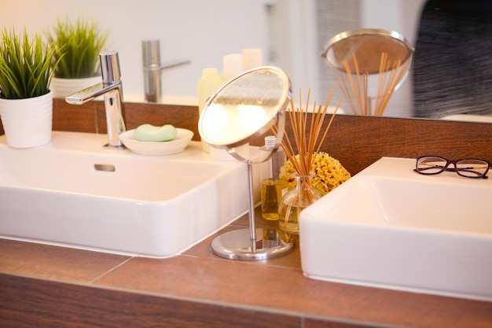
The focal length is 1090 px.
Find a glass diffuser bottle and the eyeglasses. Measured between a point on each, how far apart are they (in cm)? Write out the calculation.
Glass diffuser bottle: pixel (272, 179), depth: about 211.4 cm
Eyeglasses: pixel (458, 168), depth: about 201.6 cm
Offset across the image: about 34.1 cm
Depth offset = 211.4 - 201.6 = 9.8 cm
Distance = sqrt(offset across the image^2 + depth offset^2) = sqrt(34.1^2 + 9.8^2) = 35.5 cm
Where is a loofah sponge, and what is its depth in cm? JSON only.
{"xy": [321, 173], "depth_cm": 207.6}
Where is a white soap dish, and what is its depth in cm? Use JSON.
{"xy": [157, 145], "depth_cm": 219.7}
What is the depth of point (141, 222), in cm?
191.0
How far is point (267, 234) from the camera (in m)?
1.996
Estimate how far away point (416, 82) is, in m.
2.080
